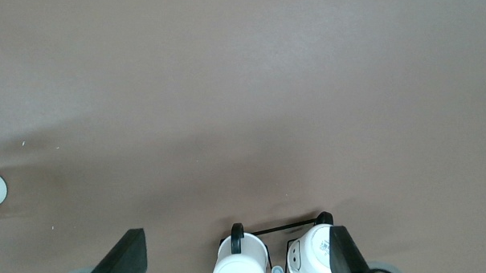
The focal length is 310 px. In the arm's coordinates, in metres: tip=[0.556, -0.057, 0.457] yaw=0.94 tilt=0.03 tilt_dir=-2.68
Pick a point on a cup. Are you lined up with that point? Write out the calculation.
Cup: pixel (239, 270)
Going straight down, the gripper lands at: (256, 127)
Error right in the image ≈ -0.028 m
Error up in the image ≈ -0.205 m
Image right, in the arm's axes = (cos(yaw), sin(yaw)) = (cos(0.94), sin(0.94)) = (0.590, 0.808)
Image up, in the arm's axes = (-sin(yaw), cos(yaw)) = (-0.808, 0.590)
Move = error right × image right + error up × image up = -0.028 × (0.590, 0.808) + (-0.205) × (-0.808, 0.590) = (0.149, -0.144) m
Goal = tip + move = (0.556, -0.057) + (0.149, -0.144) = (0.705, -0.201) m
Distance to move = √(0.149² + (-0.144)²) = 0.207 m
Lined up (within 0.02 m)? 0.207 ≥ 0.02, so no
